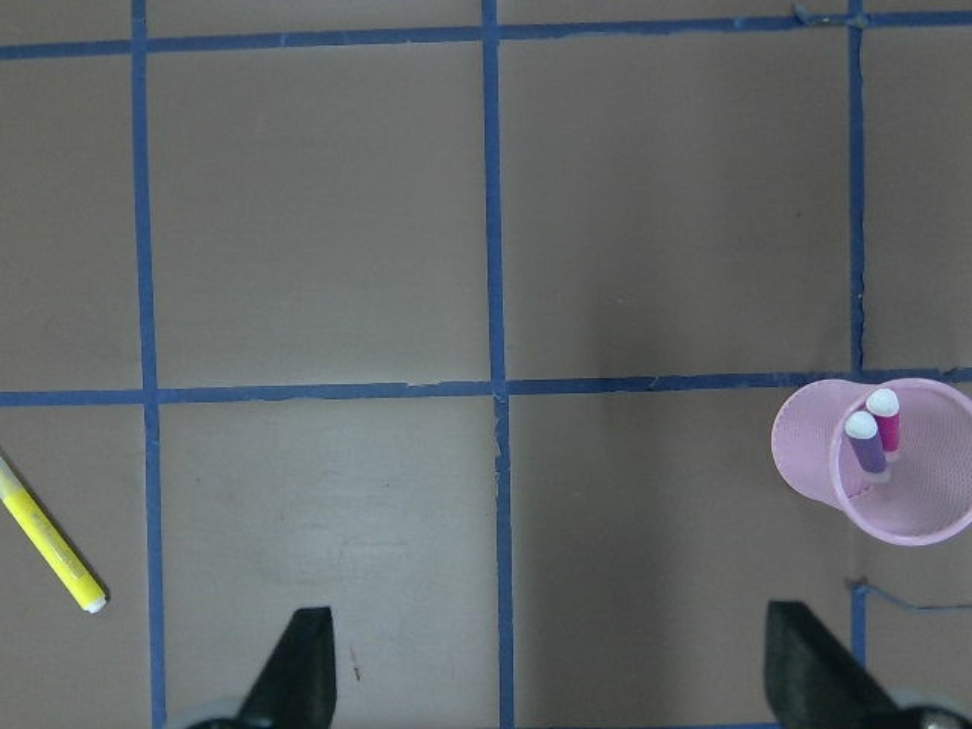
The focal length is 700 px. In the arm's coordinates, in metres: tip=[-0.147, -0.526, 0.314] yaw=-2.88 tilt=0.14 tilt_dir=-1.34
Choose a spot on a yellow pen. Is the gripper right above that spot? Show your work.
Yellow pen: at (41, 532)
Where the gripper would land: (511, 463)
Gap right in the image ≈ -0.318 m
Gap up in the image ≈ -0.040 m
Image right, in the arm's axes = (cos(yaw), sin(yaw)) = (cos(-2.88), sin(-2.88)) = (-0.966, -0.259)
Image up, in the arm's axes = (-sin(yaw), cos(yaw)) = (0.259, -0.966)
Move = gap right * image right + gap up * image up = -0.318 * (-0.966, -0.259) + (-0.040) * (0.259, -0.966) = (0.297, 0.121) m
New position = tip + move = (-0.147, -0.526) + (0.297, 0.121) = (0.150, -0.405) m
Distance to move = sqrt(0.297^2 + 0.121^2) = 0.321 m
Lined up (within 0.02 m)? 0.321 >= 0.02, so no
